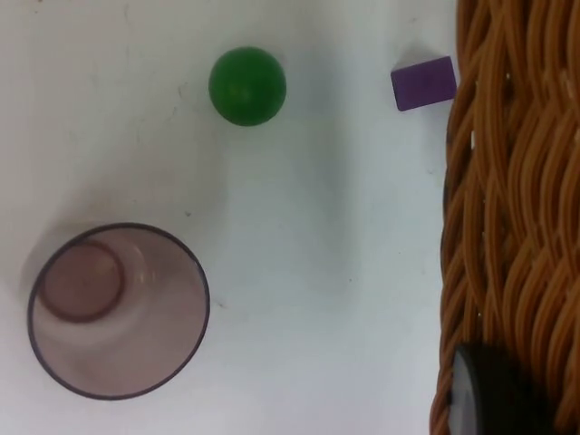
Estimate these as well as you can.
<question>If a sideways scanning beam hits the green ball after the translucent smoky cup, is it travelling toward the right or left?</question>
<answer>right</answer>
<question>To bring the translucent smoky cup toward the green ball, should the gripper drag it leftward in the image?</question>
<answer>no</answer>
